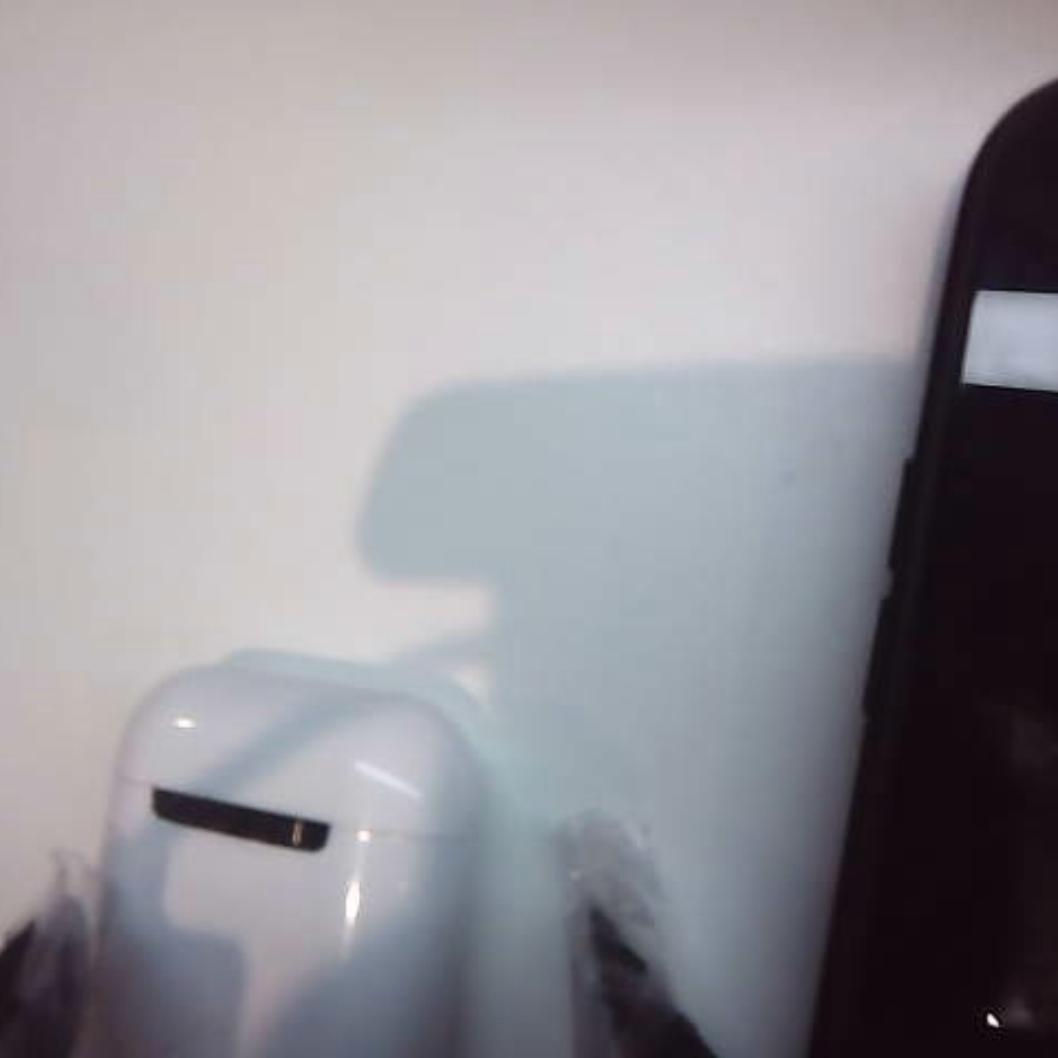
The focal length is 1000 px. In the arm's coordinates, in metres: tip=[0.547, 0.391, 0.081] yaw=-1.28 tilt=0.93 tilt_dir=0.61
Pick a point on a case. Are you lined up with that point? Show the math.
Case: pixel (287, 860)
Where the gripper would land if it went straight down: (347, 913)
Gap right in the picture ≈ -0.006 m
Gap up in the picture ≈ 0.005 m
Picture right, in the arm's axes = (cos(yaw), sin(yaw)) = (cos(-1.28), sin(-1.28)) = (0.287, -0.958)
Picture up, in the arm's axes = (-sin(yaw), cos(yaw)) = (0.958, 0.287)
Move = gap right × picture right + gap up × picture up = -0.006 × (0.287, -0.958) + 0.005 × (0.958, 0.287) = (0.003, 0.007) m
New position = tip + move = (0.547, 0.391) + (0.003, 0.007) = (0.550, 0.398) m
Length of the move = √(0.003² + 0.007²) = 0.008 m
Lined up (within 0.02 m)? 0.008 < 0.02, so yes
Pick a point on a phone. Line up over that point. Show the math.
Phone: pixel (1003, 664)
Where the gripper would land if it went straight down: (347, 913)
Gap right in the picture ≈ 0.061 m
Gap up in the picture ≈ 0.023 m
Picture right, in the arm's axes = (cos(yaw), sin(yaw)) = (cos(-1.28), sin(-1.28)) = (0.287, -0.958)
Picture up, in the arm's axes = (-sin(yaw), cos(yaw)) = (0.958, 0.287)
Move = gap right × picture right + gap up × picture up = 0.061 × (0.287, -0.958) + 0.023 × (0.958, 0.287) = (0.040, -0.052) m
New position = tip + move = (0.547, 0.391) + (0.040, -0.052) = (0.587, 0.339) m
Length of the move = √(0.040² + (-0.052)²) = 0.066 m
Lined up before moving (within 0.02 m)? 0.066 ≥ 0.02, so no
